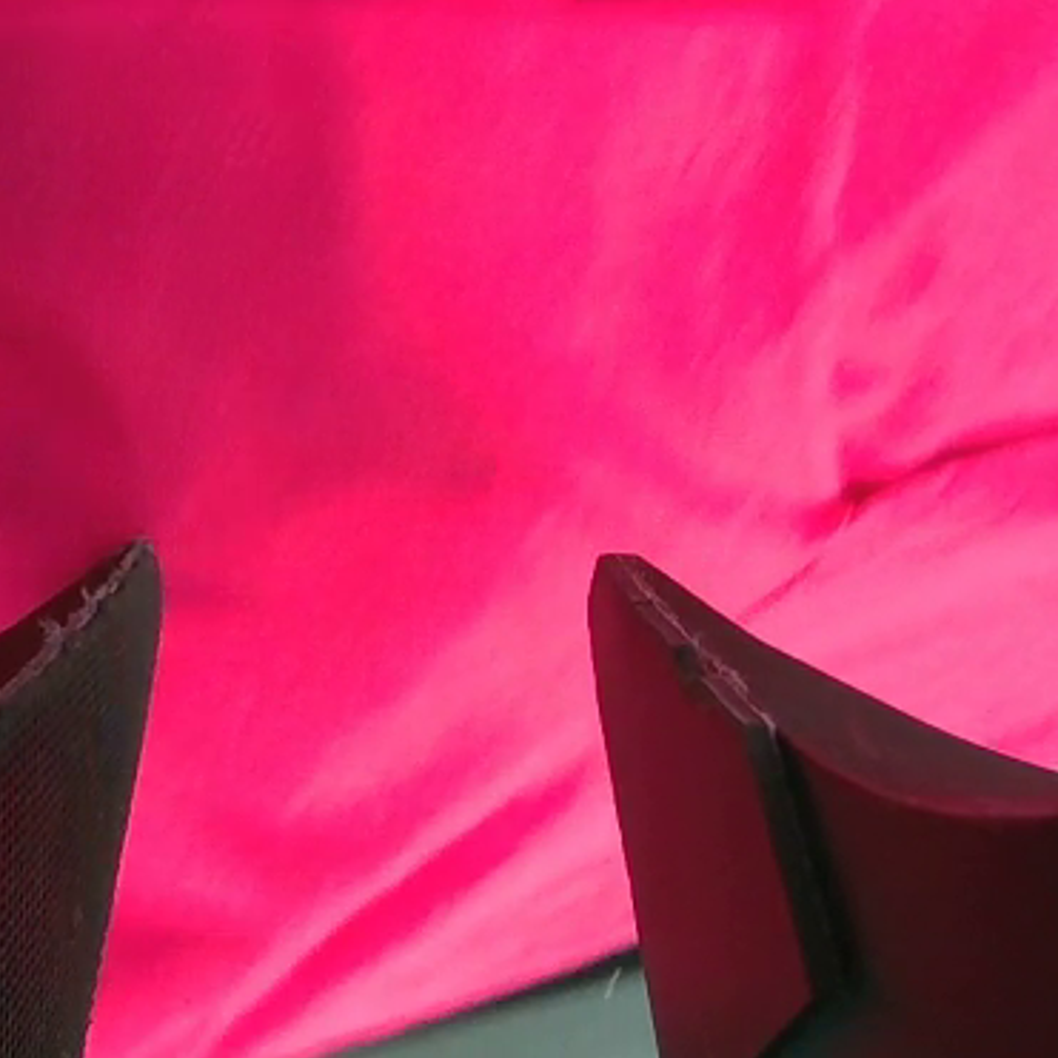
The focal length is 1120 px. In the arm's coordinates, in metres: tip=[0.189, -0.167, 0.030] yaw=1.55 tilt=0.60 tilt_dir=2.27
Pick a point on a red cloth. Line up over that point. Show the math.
Red cloth: at (400, 181)
Spot straight below the gripper: (339, 525)
Error right in the image ≈ 0.009 m
Error up in the image ≈ 0.048 m
Image right, in the arm's axes = (cos(yaw), sin(yaw)) = (cos(1.55), sin(1.55)) = (0.021, 1.000)
Image up, in the arm's axes = (-sin(yaw), cos(yaw)) = (-1.000, 0.021)
Move = error right × image right + error up × image up = 0.009 × (0.021, 1.000) + 0.048 × (-1.000, 0.021) = (-0.048, 0.010) m
Goal = tip + move = (0.189, -0.167) + (-0.048, 0.010) = (0.141, -0.157) m
Length of the move = √((-0.048)² + 0.010²) = 0.049 m
Lined up before moving (within 0.02 m)? 0.049 ≥ 0.02, so no
